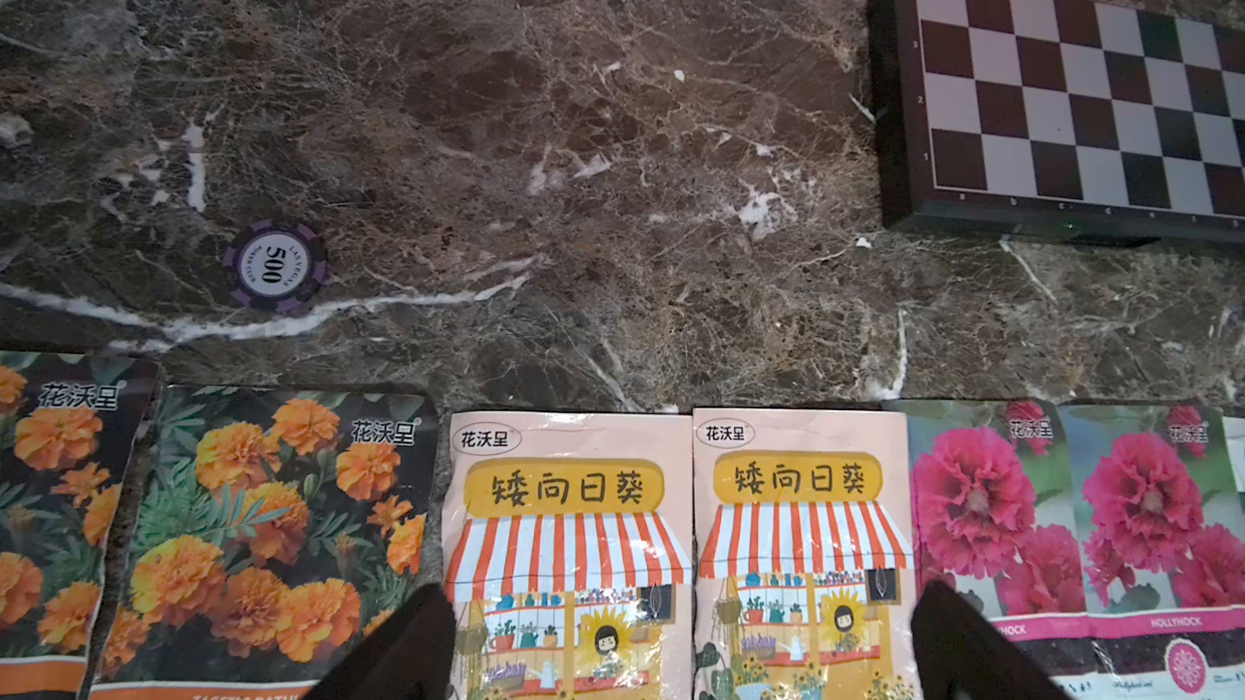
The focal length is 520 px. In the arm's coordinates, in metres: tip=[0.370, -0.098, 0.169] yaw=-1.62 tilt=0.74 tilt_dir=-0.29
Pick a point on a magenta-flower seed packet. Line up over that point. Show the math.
Magenta-flower seed packet: at (1187, 687)
Going straight down, the gripper lands at: (612, 516)
Offset right in the image ≈ 0.308 m
Offset up in the image ≈ -0.090 m
Image right, in the arm's axes = (cos(yaw), sin(yaw)) = (cos(-1.62), sin(-1.62)) = (-0.049, -0.999)
Image up, in the arm's axes = (-sin(yaw), cos(yaw)) = (0.999, -0.049)
Move = offset right × image right + offset up × image up = 0.308 × (-0.049, -0.999) + (-0.090) × (0.999, -0.049) = (-0.105, -0.303) m
Goal = tip + move = (0.370, -0.098) + (-0.105, -0.303) = (0.265, -0.401) m
Distance to move = √((-0.105)² + (-0.303)²) = 0.321 m
Lined up to begin with (within 0.02 m)? 0.321 ≥ 0.02, so no
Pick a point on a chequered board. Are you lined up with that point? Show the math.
Chequered board: at (1089, 107)
Going straight down, the gripper lands at: (612, 516)
Offset right in the image ≈ 0.275 m
Offset up in the image ≈ 0.211 m
Image right, in the arm's axes = (cos(yaw), sin(yaw)) = (cos(-1.62), sin(-1.62)) = (-0.049, -0.999)
Image up, in the arm's axes = (-sin(yaw), cos(yaw)) = (0.999, -0.049)
Move = offset right × image right + offset up × image up = 0.275 × (-0.049, -0.999) + 0.211 × (0.999, -0.049) = (0.197, -0.285) m
Goal = tip + move = (0.370, -0.098) + (0.197, -0.285) = (0.567, -0.383) m
Distance to move = √(0.197² + (-0.285)²) = 0.346 m
Lined up (within 0.02 m)? 0.346 ≥ 0.02, so no
